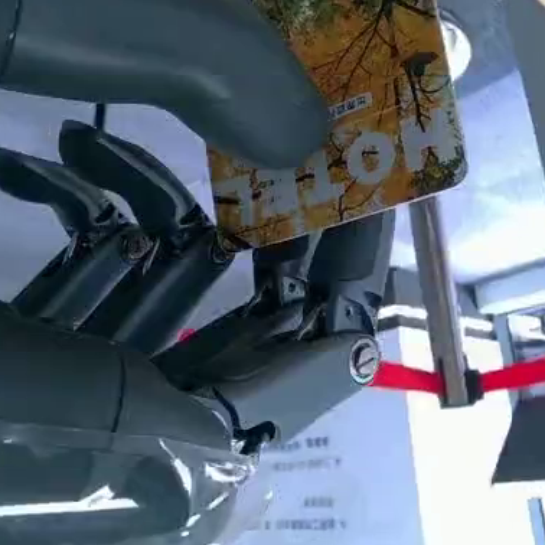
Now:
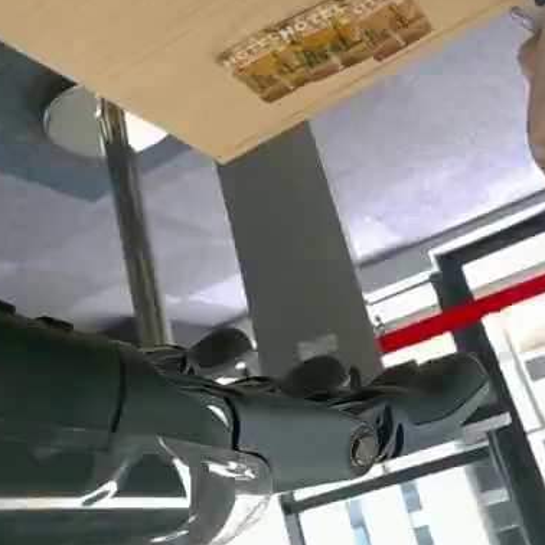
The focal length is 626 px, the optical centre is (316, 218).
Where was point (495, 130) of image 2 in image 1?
out of view
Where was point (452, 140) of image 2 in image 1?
out of view
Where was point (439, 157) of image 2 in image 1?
out of view
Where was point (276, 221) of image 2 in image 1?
out of view
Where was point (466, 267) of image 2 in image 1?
out of view
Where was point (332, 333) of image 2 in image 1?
out of view
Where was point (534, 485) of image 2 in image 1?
out of view
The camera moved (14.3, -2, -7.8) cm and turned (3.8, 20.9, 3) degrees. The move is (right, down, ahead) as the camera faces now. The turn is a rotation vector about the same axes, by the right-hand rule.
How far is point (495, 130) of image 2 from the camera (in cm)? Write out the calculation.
Match in image 1: out of view, so can't triangulate
Depth by eye ≈ 237.6 cm
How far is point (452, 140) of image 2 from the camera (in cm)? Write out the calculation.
Match in image 1: out of view, so can't triangulate
Depth by eye ≈ 235.1 cm
